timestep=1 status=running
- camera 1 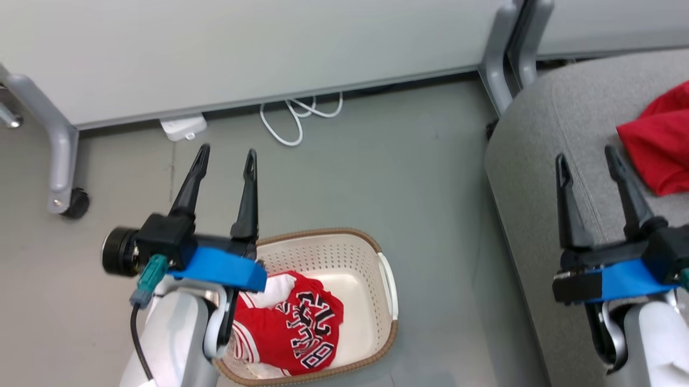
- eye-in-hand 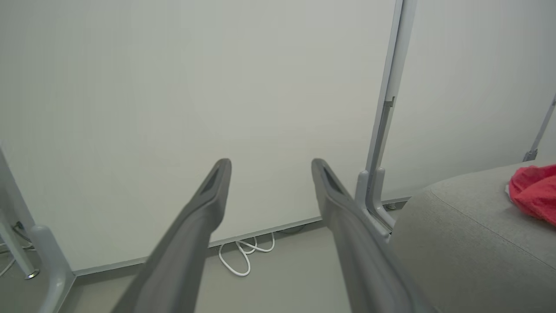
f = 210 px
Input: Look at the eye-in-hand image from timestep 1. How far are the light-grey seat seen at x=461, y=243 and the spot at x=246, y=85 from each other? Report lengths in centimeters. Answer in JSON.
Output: {"result_cm": 56.1}
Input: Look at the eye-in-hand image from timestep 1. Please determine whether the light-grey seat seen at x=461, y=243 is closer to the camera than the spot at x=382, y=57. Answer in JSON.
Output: {"result": true}
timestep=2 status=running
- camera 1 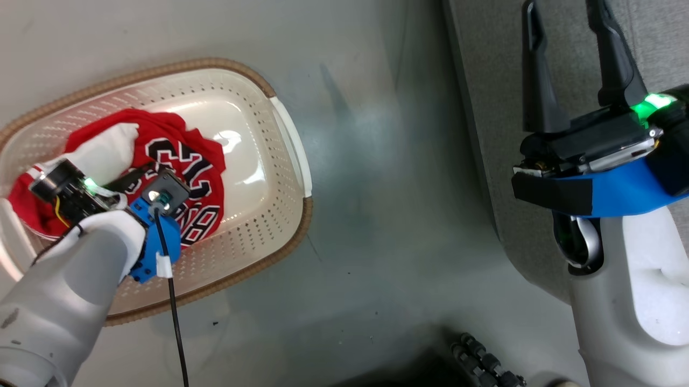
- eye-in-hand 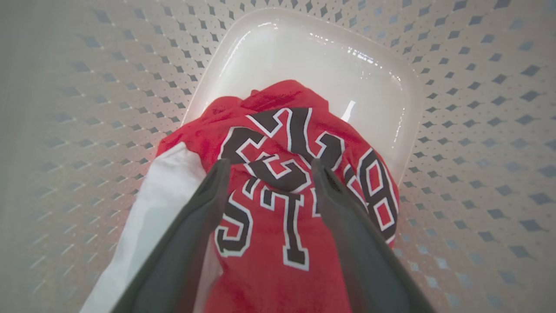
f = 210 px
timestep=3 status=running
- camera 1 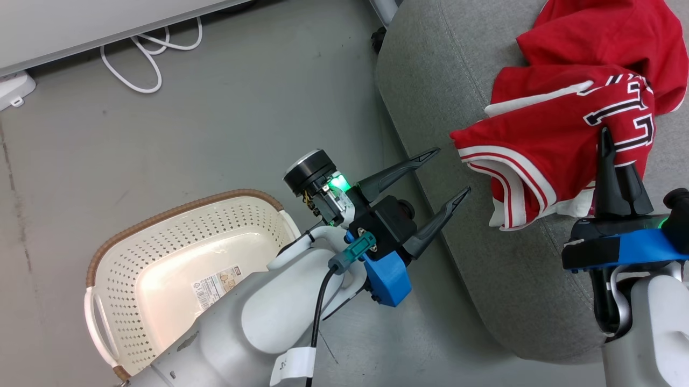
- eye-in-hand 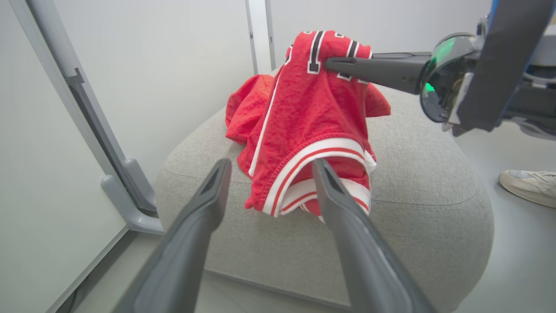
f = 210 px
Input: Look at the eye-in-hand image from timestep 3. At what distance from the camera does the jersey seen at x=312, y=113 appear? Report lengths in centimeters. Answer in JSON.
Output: {"result_cm": 19.6}
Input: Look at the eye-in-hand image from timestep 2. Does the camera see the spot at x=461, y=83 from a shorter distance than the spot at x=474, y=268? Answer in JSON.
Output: {"result": false}
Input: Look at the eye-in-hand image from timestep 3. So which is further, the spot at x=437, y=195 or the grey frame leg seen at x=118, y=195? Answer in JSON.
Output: {"result": "grey frame leg seen at x=118, y=195"}
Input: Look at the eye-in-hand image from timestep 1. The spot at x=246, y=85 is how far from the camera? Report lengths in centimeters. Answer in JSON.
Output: {"result_cm": 52.3}
